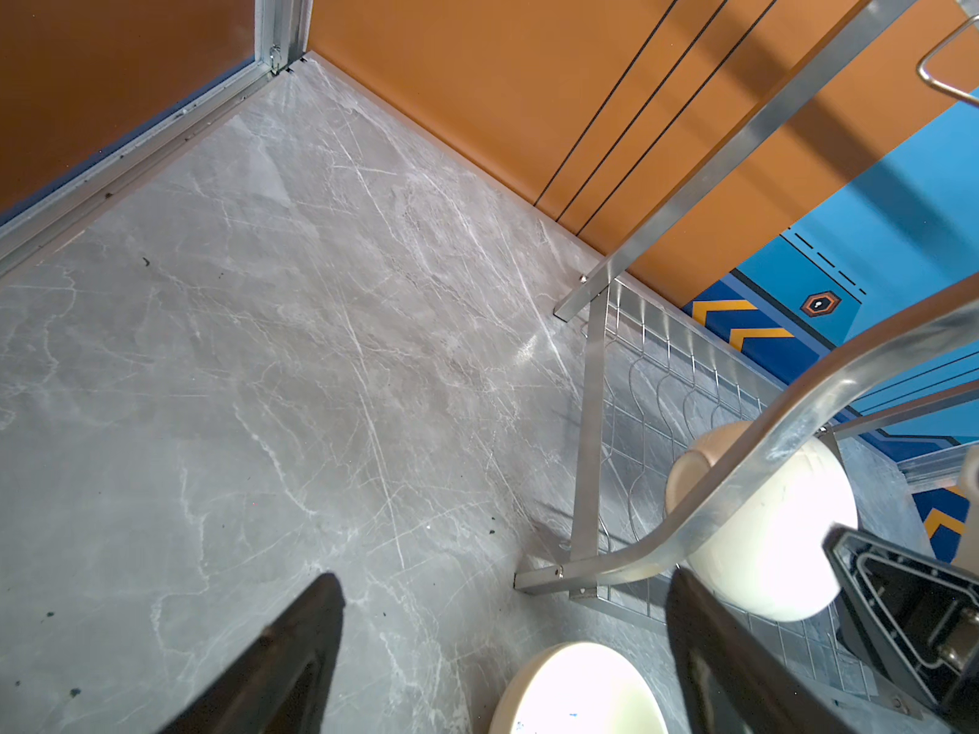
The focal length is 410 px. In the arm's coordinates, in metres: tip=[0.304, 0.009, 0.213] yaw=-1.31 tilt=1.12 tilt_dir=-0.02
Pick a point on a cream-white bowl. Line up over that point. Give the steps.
Cream-white bowl: pixel (579, 689)
Where the gripper would land: (338, 627)
Gap right in the picture ≈ 0.146 m
Gap up in the picture ≈ -0.031 m
Picture right, in the arm's axes = (cos(yaw), sin(yaw)) = (cos(-1.31), sin(-1.31)) = (0.258, -0.966)
Picture up, in the arm's axes = (-sin(yaw), cos(yaw)) = (0.966, 0.258)
Move = gap right × picture right + gap up × picture up = 0.146 × (0.258, -0.966) + (-0.031) × (0.966, 0.258) = (0.008, -0.149) m
Goal = tip + move = (0.304, 0.009) + (0.008, -0.149) = (0.312, -0.140) m
Length of the move = √(0.008² + (-0.149)²) = 0.149 m
Lined up to begin with (within 0.02 m)? 0.149 ≥ 0.02, so no
